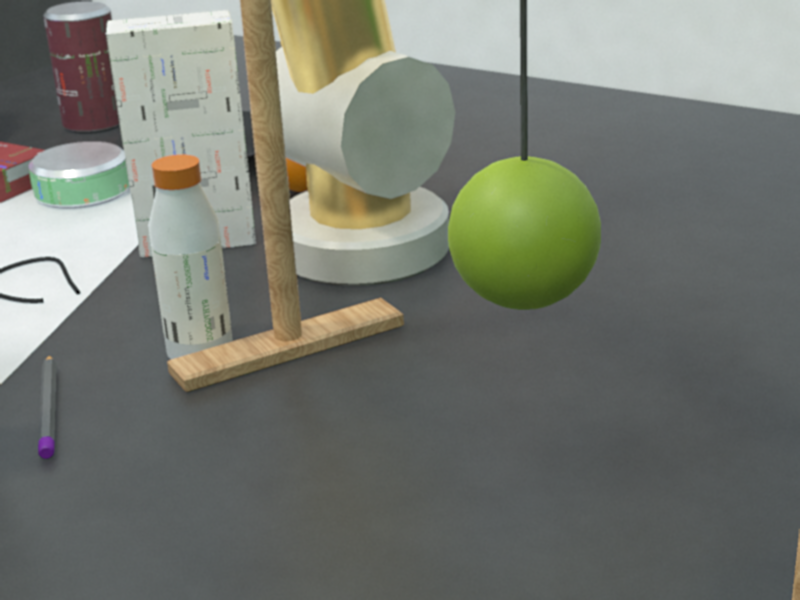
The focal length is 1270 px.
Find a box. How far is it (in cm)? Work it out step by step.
Pixel: (182, 113)
Endpoints: (123, 139), (242, 126)
Apparent size = √((242 - 123)² + (139 - 126)²) = 120 px
Real size ≈ 9.0 cm
Depth = focal length × real size / apparent size = 1270 × 9.0 / 120 = 95.2 cm
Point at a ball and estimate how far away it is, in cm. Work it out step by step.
Pixel: (524, 233)
Endpoints: (448, 233), (600, 233)
Apparent size = 600 - 448 = 152 px
Real size ≈ 6.4 cm
Depth = focal length × real size / apparent size = 1270 × 6.4 / 152 = 53.5 cm
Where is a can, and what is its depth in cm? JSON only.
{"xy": [79, 175], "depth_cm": 109.0}
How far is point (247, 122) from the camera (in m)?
1.257
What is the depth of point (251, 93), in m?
0.768
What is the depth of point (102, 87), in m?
1.280
